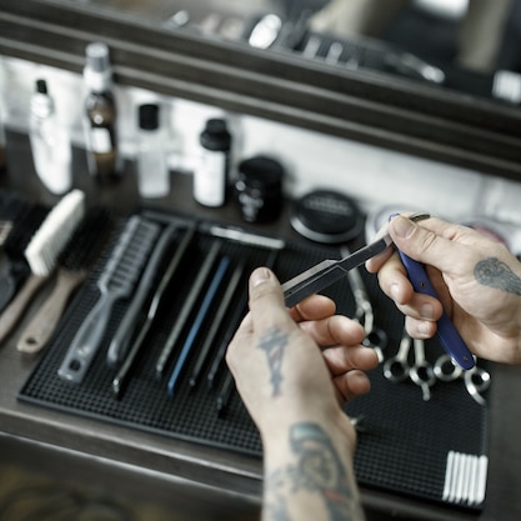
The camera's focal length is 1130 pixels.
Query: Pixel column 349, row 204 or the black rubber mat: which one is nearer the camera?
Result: the black rubber mat
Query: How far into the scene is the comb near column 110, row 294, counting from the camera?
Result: 43.2 inches
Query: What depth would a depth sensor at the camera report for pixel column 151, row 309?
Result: 43.1 inches
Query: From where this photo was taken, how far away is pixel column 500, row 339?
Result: 41.1 inches
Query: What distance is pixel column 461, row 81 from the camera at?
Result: 45.3 inches
